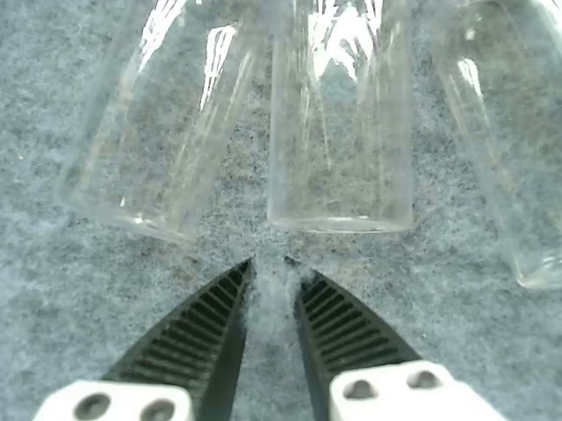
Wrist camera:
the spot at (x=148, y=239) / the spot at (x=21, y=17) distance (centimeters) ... 9.6
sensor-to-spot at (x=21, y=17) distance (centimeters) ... 14.5
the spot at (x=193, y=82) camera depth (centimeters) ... 14.0
